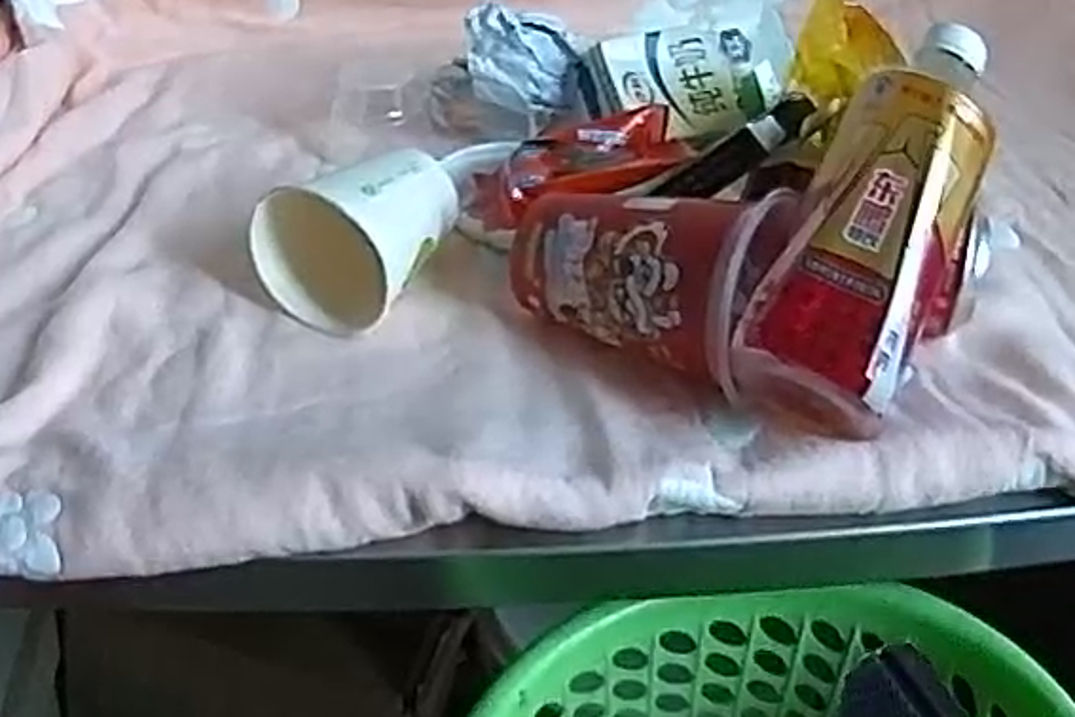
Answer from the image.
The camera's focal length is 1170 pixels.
Question: In this image, is the white paper cup at (342, 243) narrower than 6 inches?
Answer: Yes.

Question: Estimate the camera's range to the pink blanket at (36, 363). A rough figure will do. Write numbers in words.
Answer: Twenty inches.

Question: the depth at the yellow packet at (837, 46)? A rough figure will do. Write numbers in words.
Answer: Twenty-one inches.

Question: Need the white paper cup at (342, 243)'s length. A rough figure will do. Write numbers in words.
Answer: Four inches.

